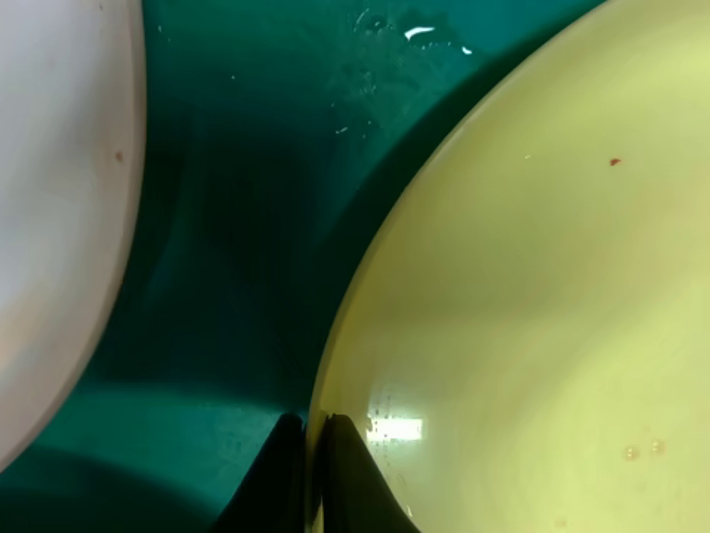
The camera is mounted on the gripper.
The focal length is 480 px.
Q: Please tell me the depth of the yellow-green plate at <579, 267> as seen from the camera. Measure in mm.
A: 101 millimeters or so.
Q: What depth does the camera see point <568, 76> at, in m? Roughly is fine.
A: Somewhere near 0.09 meters.
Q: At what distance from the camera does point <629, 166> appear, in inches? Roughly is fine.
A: The camera is 4 inches from point <629, 166>.
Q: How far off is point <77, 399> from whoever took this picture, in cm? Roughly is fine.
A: Somewhere near 10 centimeters.
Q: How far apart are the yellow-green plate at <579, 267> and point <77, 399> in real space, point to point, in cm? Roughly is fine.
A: Just about 11 centimeters.
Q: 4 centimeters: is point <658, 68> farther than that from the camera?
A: yep
